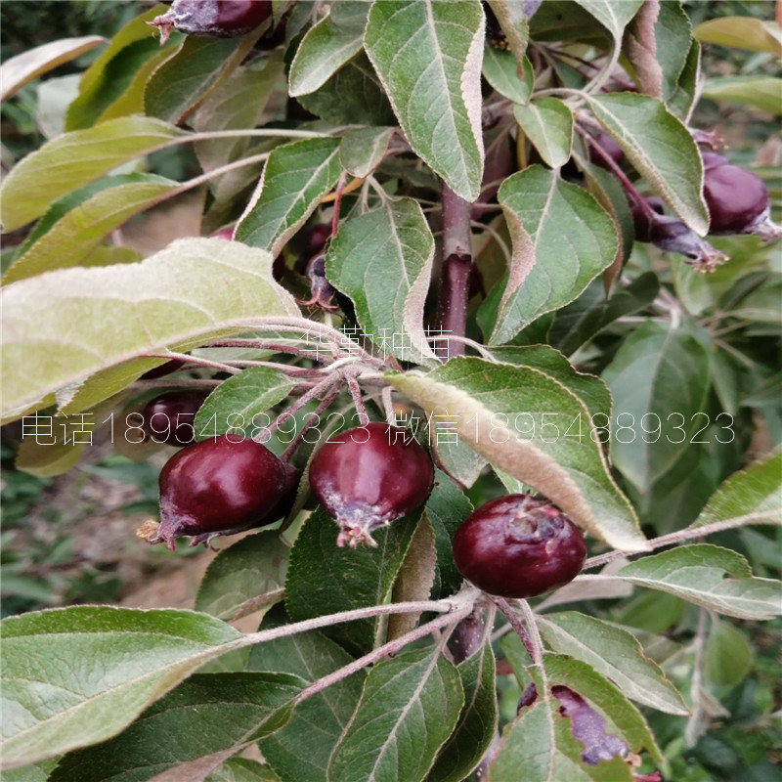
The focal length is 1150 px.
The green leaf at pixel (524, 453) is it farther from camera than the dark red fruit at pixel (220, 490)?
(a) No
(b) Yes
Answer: a
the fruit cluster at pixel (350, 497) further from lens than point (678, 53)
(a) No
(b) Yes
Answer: a
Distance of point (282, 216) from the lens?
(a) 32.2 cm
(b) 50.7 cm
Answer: a
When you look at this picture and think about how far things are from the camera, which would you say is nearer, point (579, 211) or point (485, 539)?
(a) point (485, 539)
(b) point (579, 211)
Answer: a
